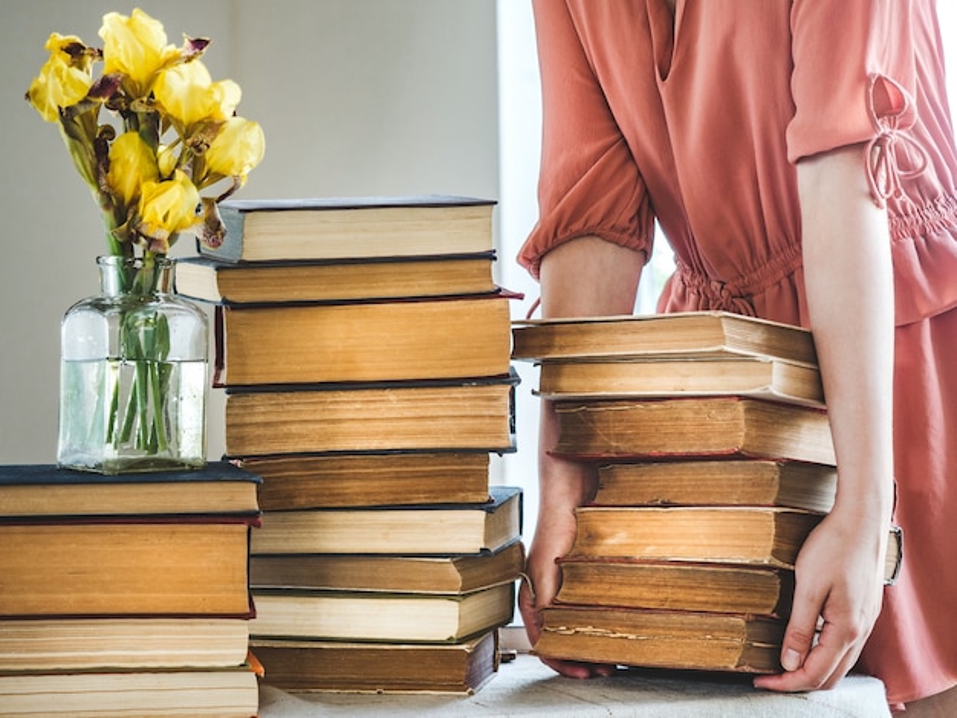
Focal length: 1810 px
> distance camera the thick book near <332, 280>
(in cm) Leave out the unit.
121
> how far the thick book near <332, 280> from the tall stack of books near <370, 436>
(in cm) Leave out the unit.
11
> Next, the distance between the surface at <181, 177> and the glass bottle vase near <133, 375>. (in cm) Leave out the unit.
13
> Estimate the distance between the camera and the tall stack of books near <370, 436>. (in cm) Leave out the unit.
121
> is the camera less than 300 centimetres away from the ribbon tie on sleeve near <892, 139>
Yes
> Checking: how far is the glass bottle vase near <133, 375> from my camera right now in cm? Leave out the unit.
120
